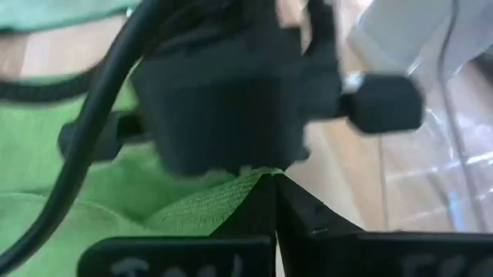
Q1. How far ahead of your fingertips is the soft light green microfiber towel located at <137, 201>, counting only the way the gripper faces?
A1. The forward offset of the soft light green microfiber towel located at <137, 201> from the gripper's fingertips along the gripper's pointing direction is 54 mm.

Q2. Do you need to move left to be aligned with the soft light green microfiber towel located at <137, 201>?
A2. Yes

